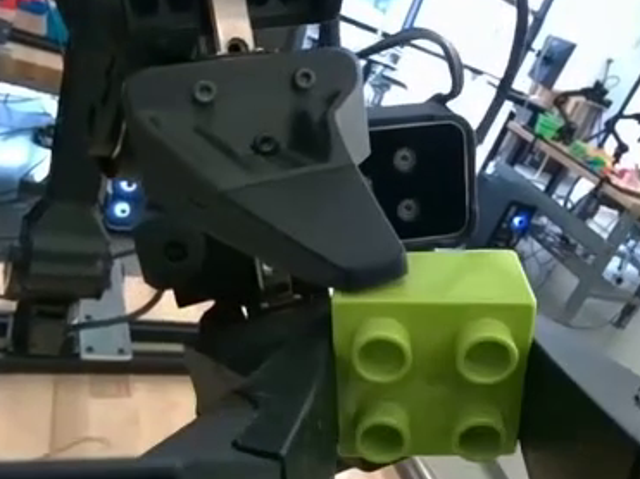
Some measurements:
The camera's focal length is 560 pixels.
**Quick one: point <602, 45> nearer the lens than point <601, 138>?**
No.

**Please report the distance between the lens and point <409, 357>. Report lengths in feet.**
0.3

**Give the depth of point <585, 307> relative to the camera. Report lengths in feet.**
11.1

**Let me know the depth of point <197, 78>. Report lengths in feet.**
0.4

